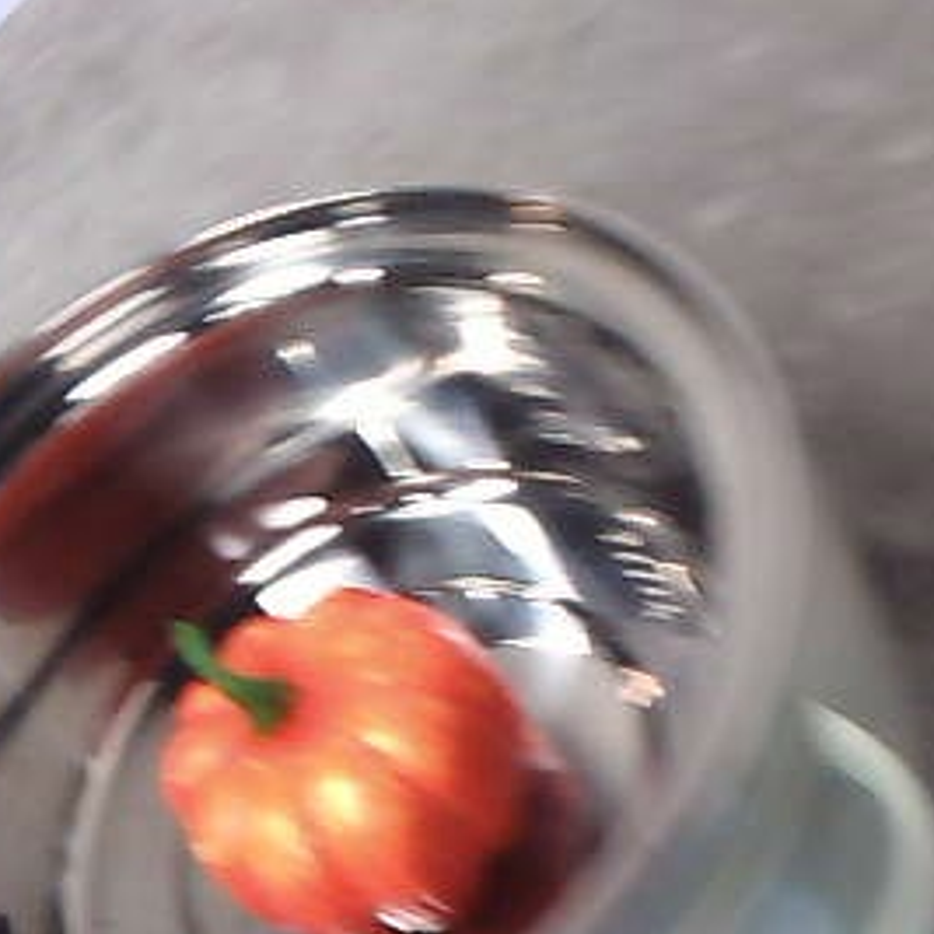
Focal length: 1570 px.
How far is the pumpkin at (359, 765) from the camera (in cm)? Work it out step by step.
Real span ≈ 7.5 cm
Endpoints: (245, 906), (464, 638)
Span in pixels = sqrt((464 - 245)^2 + (906 - 638)^2) = 346 px
Distance = focal length * real span / span in pixels = 1570 * 7.5 / 346 = 34.0 cm
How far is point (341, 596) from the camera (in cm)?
35.9
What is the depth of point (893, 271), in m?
0.488
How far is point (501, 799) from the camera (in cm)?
34.3
